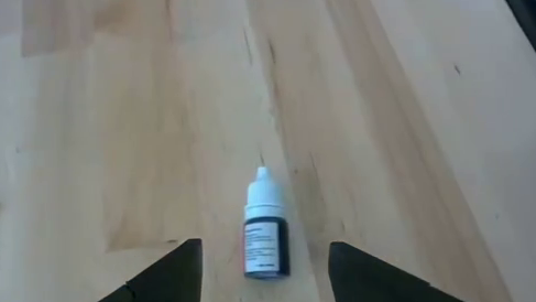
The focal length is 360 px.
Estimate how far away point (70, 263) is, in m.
0.16
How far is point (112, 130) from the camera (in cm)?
18.3
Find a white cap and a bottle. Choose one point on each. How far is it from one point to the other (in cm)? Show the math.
White cap: at (264, 206), depth ~ 14.9 cm
Bottle: at (266, 244), depth ~ 14.2 cm
Offset across the image ~ 1.5 cm
Depth offset = 14.9 - 14.2 = 0.7 cm
Total distance = sqrt(offset across the image**2 + depth offset**2) = sqrt(1.5**2 + 0.7**2) = 1.7 cm
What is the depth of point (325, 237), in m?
0.16
